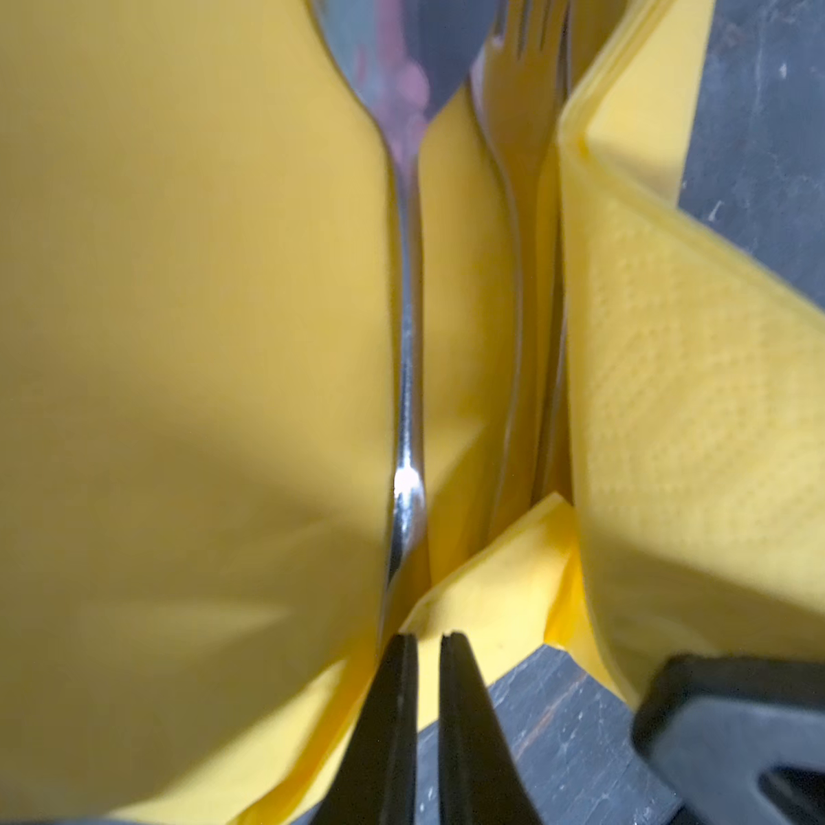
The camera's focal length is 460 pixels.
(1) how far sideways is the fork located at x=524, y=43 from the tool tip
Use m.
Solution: right 0.020m
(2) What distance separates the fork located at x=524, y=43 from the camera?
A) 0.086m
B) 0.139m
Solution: A)
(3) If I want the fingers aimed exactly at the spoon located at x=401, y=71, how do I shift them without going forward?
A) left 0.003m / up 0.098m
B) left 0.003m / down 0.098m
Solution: A)
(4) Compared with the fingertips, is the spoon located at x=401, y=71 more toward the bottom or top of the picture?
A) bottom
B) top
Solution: B)
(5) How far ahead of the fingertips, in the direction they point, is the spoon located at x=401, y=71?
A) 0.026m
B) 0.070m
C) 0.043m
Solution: A)
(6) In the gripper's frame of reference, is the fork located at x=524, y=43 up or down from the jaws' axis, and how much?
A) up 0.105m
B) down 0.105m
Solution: A)
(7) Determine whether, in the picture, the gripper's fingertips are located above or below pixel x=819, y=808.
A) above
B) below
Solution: A)
